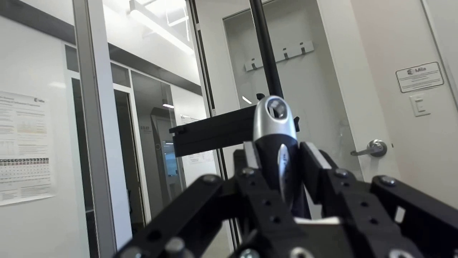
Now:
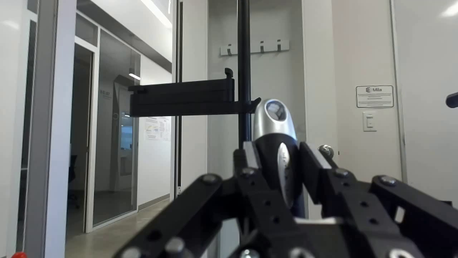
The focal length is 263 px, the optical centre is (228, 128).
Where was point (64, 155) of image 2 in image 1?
[122, 201]
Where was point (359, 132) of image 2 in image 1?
[410, 118]
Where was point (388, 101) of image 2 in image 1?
[436, 79]
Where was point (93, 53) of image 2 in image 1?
[128, 93]
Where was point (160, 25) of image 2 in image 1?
[183, 53]
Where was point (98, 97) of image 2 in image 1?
[140, 132]
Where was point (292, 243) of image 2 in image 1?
on the gripper
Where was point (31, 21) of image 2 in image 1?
[73, 79]
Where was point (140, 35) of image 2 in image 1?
[167, 67]
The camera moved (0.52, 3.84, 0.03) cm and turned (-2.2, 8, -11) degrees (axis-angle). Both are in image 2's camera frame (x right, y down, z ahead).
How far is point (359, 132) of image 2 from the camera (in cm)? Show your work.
In image 1: (410, 118)
Lens distortion: small
With the camera's turn undone = (410, 118) rotated by (2.2, -8, 11) degrees = (360, 138)
Parallax in y = 138 - 132 = 6 px, too small to triangulate
Depth by eye ≈ 161.0 cm
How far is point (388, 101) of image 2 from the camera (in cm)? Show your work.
In image 1: (436, 79)
Lens distortion: small
With the camera's turn undone = (436, 79) rotated by (2.2, -8, 11) degrees = (389, 107)
Parallax in y = 107 - 101 = 6 px, too small to triangulate
Depth by eye ≈ 158.5 cm
